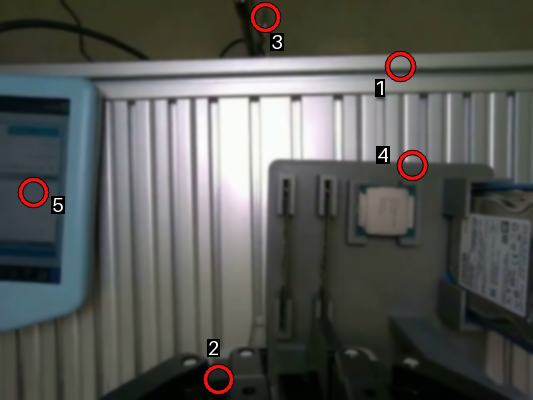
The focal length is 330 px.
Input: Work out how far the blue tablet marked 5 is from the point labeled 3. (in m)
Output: Roughly 1.120 metres.
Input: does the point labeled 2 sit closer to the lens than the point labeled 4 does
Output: Yes.
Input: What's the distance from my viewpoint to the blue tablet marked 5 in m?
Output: Roughly 0.290 metres.
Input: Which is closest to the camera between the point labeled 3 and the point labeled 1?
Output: The point labeled 1.
